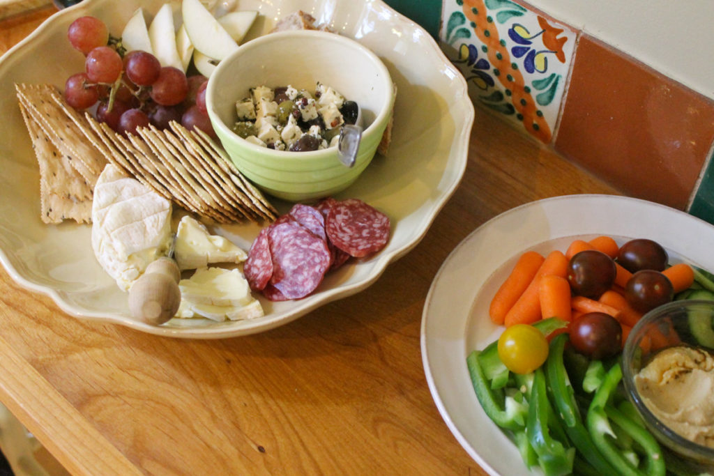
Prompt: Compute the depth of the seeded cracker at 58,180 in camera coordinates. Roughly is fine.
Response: 61 cm

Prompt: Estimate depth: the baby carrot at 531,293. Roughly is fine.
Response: 55 cm

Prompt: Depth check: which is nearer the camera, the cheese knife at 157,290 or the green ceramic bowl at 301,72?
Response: the cheese knife

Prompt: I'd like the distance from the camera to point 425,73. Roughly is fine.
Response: 64 cm

